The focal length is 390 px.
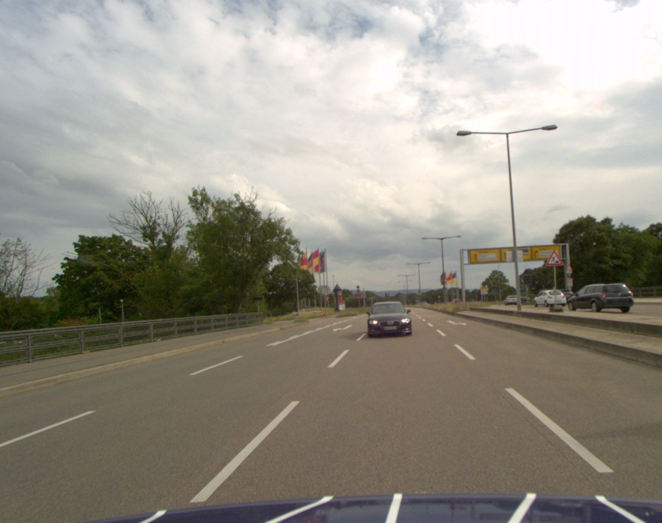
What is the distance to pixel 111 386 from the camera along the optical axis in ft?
32.9

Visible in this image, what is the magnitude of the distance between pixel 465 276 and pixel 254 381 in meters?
39.1

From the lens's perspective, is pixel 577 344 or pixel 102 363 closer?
pixel 577 344

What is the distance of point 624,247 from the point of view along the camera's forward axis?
158ft

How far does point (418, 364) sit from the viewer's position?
9.12 meters

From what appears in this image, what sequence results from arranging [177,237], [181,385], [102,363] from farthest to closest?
1. [177,237]
2. [102,363]
3. [181,385]

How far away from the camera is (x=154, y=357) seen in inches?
568

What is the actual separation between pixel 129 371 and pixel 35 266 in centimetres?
5452

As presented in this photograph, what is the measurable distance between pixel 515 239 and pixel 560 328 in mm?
8755

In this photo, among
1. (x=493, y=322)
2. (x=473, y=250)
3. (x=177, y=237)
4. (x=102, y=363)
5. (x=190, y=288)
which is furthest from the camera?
(x=473, y=250)

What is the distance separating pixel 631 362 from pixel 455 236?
49.3 meters

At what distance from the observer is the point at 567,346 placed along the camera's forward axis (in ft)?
33.9

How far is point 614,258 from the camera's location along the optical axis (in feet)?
166

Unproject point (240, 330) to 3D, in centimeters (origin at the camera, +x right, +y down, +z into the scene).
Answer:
(-588, 474, 2797)

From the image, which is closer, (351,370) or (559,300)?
(351,370)

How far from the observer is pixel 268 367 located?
1057 centimetres

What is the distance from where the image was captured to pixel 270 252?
29898 millimetres

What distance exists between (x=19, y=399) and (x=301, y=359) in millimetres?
6137

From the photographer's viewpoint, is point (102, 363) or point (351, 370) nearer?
point (351, 370)

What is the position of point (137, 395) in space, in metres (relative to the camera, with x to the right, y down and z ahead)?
(-3.77, 2.72, 8.48)

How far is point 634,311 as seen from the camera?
16194mm

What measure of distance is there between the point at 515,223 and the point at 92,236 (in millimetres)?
54218

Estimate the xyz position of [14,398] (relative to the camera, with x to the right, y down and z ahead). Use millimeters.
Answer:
(-6500, 2942, 9353)
